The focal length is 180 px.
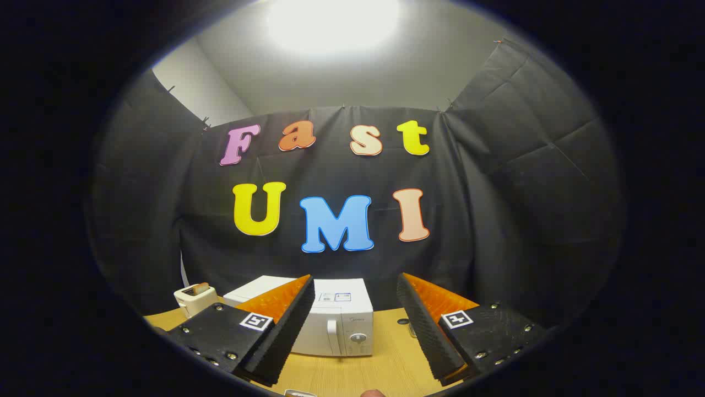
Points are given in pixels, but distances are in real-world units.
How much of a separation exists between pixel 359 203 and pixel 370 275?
401 mm

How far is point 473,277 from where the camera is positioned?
64.4cm

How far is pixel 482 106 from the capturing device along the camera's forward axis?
0.62 m

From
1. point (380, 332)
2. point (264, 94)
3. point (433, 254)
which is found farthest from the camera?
point (264, 94)

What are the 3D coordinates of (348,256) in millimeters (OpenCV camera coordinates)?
(-39, 274, 813)

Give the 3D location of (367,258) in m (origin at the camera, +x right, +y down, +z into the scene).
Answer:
(0.049, 0.284, 0.816)

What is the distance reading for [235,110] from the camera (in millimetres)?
1918

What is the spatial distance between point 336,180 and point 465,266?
31.93 inches

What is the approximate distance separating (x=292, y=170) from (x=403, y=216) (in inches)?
25.29

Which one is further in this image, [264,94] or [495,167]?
[264,94]

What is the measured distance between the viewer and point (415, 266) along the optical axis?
2.639 feet

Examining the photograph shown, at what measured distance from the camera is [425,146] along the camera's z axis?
39.10 inches

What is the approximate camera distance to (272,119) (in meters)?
1.02

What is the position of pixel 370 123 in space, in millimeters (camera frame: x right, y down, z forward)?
(83, -593, 1033)

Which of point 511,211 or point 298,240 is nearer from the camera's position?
point 511,211

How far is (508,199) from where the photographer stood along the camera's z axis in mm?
553

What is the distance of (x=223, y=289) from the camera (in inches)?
27.44

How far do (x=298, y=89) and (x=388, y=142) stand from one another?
216.0 cm

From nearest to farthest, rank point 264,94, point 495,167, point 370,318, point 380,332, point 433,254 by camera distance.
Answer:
point 370,318
point 380,332
point 495,167
point 433,254
point 264,94

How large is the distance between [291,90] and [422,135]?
2.29 m

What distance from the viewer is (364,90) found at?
2.08 m

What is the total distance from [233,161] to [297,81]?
1976mm

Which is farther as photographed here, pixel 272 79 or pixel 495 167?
pixel 272 79
